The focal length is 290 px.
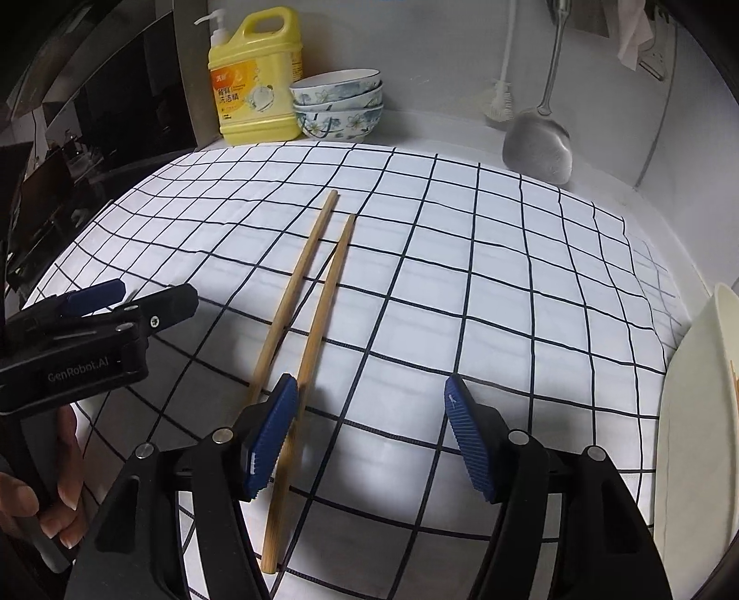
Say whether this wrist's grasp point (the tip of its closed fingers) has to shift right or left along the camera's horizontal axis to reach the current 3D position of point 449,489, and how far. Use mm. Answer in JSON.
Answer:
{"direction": "right", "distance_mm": 34}

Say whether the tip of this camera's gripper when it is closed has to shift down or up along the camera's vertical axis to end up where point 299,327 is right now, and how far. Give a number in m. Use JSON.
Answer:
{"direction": "up", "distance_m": 0.030}

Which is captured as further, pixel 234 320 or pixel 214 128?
pixel 214 128

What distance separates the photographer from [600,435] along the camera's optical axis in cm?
11.3

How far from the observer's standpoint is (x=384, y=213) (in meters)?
0.225

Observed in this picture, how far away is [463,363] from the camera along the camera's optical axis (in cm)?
14.5

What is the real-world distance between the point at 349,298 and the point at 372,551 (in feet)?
0.447

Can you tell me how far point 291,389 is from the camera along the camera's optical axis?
10.8cm

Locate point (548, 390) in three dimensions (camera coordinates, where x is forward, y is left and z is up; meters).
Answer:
(0.134, -0.100, -0.043)

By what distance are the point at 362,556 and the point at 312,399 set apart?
0.079 meters

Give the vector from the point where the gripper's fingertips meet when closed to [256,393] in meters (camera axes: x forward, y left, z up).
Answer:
(0.002, 0.059, -0.003)

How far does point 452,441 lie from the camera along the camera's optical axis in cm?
12.0

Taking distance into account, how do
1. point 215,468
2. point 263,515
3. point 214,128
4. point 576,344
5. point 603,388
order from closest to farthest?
point 215,468 → point 263,515 → point 603,388 → point 576,344 → point 214,128

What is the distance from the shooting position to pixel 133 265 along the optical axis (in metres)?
0.193

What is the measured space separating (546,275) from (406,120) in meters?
0.312

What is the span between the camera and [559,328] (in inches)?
6.21

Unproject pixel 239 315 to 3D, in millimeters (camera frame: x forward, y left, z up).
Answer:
(161, 81, -1)

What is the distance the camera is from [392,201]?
235 millimetres

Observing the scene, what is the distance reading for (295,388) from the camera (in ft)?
0.373

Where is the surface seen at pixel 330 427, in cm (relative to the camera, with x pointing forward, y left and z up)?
(12.4, 1.9, -5.2)

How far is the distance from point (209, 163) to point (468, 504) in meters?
0.442

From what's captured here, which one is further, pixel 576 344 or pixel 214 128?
pixel 214 128

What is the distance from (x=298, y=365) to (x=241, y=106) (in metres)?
0.386

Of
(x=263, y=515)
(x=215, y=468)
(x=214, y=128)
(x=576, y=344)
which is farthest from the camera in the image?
(x=214, y=128)

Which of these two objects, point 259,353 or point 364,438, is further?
point 259,353

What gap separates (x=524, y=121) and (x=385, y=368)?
32.5 cm

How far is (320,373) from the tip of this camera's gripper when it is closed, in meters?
0.030
